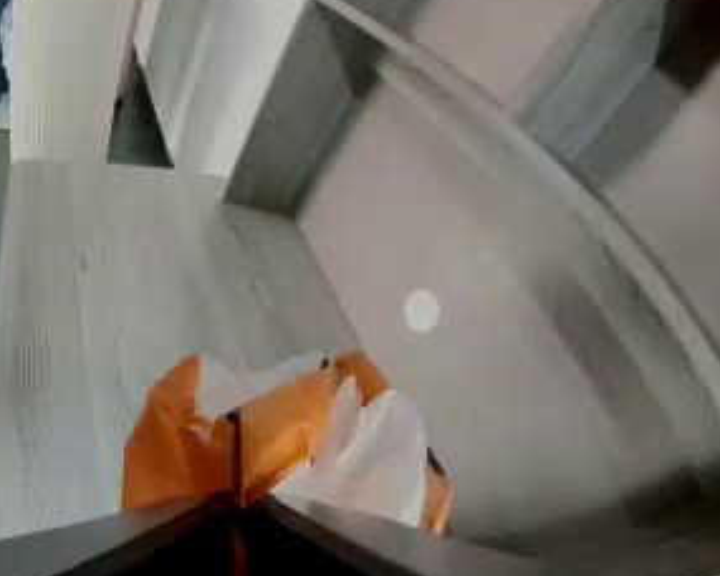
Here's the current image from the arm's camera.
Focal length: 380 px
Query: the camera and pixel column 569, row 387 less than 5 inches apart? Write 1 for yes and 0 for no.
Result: 0
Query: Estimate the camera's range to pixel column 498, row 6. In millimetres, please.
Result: Depth: 383 millimetres.
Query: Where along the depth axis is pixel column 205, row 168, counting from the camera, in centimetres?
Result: Approximately 94.0 centimetres.
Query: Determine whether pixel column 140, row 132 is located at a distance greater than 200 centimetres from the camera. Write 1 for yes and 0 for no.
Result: 0
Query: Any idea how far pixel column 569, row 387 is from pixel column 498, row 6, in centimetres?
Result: Straight line: 39.8 centimetres.
